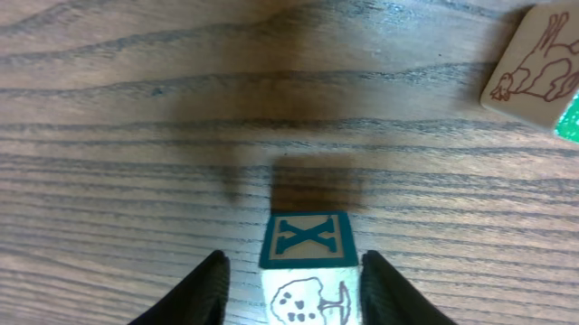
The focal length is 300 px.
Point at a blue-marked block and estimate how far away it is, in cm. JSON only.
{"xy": [308, 243], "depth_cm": 9.3}
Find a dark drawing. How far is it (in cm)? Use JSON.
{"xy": [302, 290], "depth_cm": 8.6}
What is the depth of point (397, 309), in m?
0.063
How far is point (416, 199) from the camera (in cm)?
10.7
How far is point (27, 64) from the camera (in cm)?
9.5
